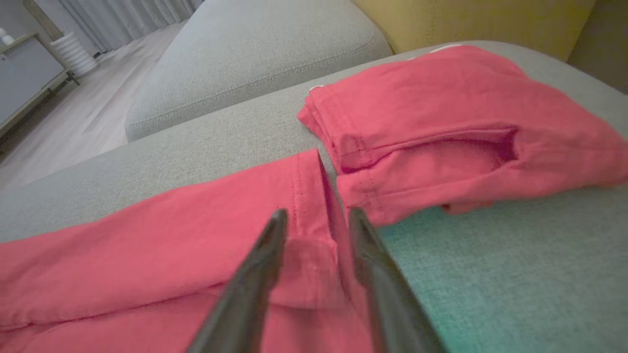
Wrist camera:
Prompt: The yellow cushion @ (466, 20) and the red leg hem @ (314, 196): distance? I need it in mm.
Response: The distance is about 394 mm.

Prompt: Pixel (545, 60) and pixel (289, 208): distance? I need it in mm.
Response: The distance is about 307 mm.

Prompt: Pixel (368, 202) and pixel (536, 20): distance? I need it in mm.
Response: The distance is about 461 mm.

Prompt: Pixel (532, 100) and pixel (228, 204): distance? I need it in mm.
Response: The distance is about 185 mm.

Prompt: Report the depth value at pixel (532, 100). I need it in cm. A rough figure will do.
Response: Close to 13 cm.

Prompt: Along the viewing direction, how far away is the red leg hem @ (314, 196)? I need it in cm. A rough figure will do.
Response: About 13 cm from the camera.

